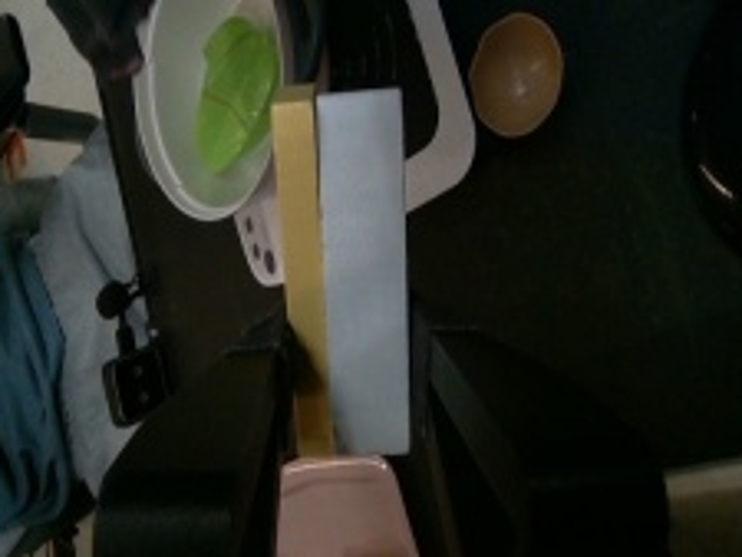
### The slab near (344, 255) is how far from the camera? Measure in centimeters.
The camera is 12.2 centimeters from the slab near (344, 255).

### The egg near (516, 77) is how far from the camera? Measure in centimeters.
The camera is 25.6 centimeters from the egg near (516, 77).

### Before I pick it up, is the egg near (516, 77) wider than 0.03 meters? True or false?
true

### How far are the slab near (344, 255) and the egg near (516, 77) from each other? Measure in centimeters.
Around 17.6 centimeters, point to point.

